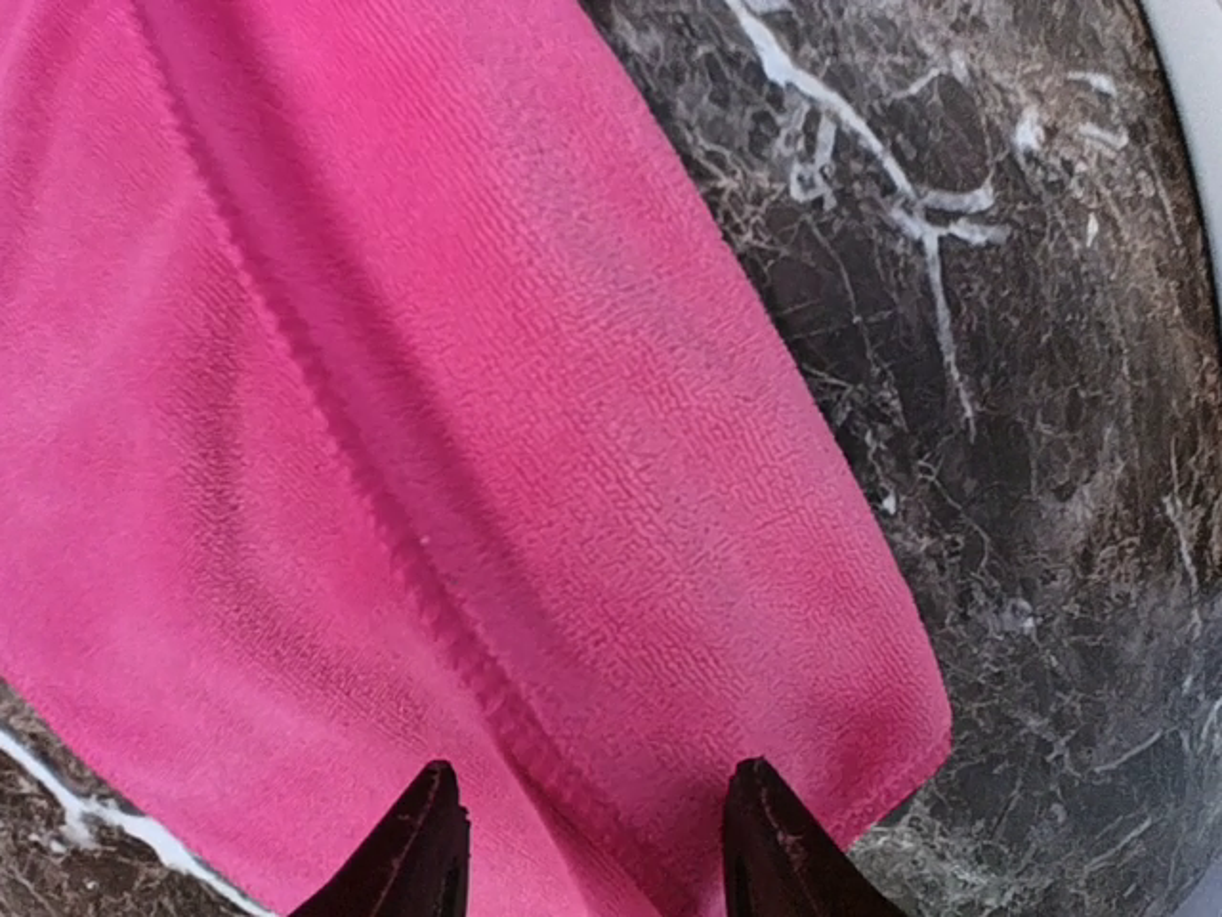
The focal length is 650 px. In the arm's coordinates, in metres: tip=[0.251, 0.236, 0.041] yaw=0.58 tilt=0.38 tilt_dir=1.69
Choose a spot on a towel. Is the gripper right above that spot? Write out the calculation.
Towel: at (480, 440)
Where the gripper would land: (582, 750)
Error right in the picture ≈ -0.016 m
Error up in the picture ≈ 0.055 m
Picture right, in the arm's axes = (cos(yaw), sin(yaw)) = (cos(0.58), sin(0.58)) = (0.836, 0.548)
Picture up, in the arm's axes = (-sin(yaw), cos(yaw)) = (-0.548, 0.836)
Move = error right × picture right + error up × picture up = -0.016 × (0.836, 0.548) + 0.055 × (-0.548, 0.836) = (-0.044, 0.037) m
New position = tip + move = (0.251, 0.236) + (-0.044, 0.037) = (0.207, 0.273) m
Distance to move = √((-0.044)² + 0.037²) = 0.057 m
Lined up (within 0.02 m)? 0.057 ≥ 0.02, so no
